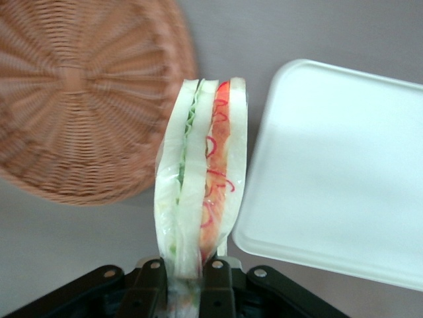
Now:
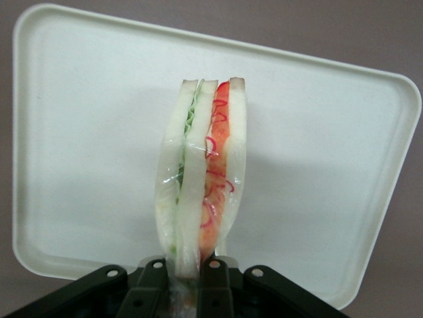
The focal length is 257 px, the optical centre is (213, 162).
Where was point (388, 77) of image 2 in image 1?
out of view
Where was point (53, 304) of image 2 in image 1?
on the gripper
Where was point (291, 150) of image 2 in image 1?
out of view
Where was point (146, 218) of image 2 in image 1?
[332, 217]
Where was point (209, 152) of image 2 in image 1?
moved
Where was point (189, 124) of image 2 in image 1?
moved
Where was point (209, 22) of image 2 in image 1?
out of view
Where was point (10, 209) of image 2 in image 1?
hidden
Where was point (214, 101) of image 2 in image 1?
moved
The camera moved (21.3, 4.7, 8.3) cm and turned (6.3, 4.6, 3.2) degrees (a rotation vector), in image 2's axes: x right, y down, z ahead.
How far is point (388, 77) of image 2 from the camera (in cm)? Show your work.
Match in image 1: out of view, so can't triangulate
Estimated depth ≈ 24.5 cm
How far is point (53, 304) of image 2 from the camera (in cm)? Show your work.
Match in image 1: it moves with the camera, so can't triangulate
Estimated depth ≈ 9.1 cm
